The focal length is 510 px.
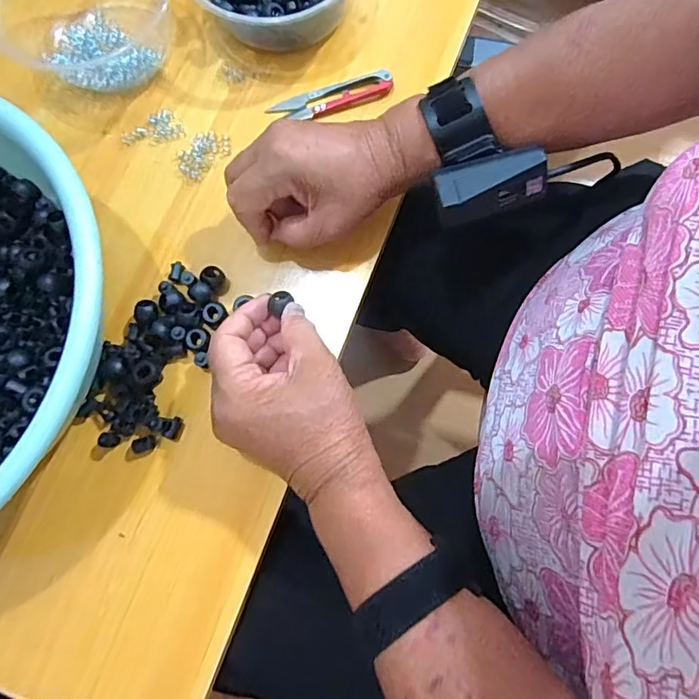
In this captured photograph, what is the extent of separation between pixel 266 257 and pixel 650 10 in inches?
11.03

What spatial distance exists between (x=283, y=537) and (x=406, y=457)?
482 millimetres

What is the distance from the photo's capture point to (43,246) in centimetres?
36.2

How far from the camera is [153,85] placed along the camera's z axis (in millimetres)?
414

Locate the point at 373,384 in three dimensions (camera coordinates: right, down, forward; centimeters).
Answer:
(4.0, 5.2, 81.3)

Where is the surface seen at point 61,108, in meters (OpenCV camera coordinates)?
(-0.229, -0.195, 0.415)

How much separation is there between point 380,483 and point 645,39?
0.280 m

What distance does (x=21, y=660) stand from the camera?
34.9cm

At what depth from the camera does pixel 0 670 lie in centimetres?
35.1

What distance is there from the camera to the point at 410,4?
1.377 feet

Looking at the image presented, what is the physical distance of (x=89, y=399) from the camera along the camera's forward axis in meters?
0.372

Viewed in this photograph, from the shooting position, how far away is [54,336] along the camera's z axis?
0.358 m

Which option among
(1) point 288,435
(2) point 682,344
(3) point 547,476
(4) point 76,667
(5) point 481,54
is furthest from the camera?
(5) point 481,54

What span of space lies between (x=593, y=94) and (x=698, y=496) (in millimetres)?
221

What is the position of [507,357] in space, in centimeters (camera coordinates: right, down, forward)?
(10.6, 0.4, 33.8)

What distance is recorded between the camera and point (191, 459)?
362 mm

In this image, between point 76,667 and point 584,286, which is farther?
point 76,667

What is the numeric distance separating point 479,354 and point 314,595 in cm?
21.7

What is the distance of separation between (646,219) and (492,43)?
21.69 inches

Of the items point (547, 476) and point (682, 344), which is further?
point (547, 476)

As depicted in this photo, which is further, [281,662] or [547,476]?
[281,662]

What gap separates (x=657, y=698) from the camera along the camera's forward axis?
163mm

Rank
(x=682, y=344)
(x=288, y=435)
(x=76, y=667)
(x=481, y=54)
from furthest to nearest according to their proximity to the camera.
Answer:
(x=481, y=54) → (x=76, y=667) → (x=288, y=435) → (x=682, y=344)
